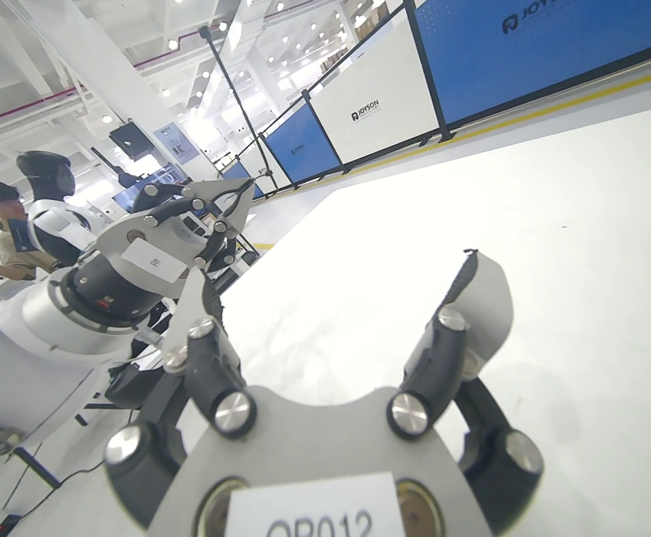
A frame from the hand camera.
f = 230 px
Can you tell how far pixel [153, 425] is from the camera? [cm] 6.5 centimetres
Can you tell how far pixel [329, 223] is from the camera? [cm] 53.0 centimetres
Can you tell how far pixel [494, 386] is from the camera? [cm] 16.5 centimetres
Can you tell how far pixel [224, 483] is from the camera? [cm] 4.8 centimetres
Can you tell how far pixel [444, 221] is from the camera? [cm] 32.4 centimetres
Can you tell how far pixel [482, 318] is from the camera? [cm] 7.8 centimetres
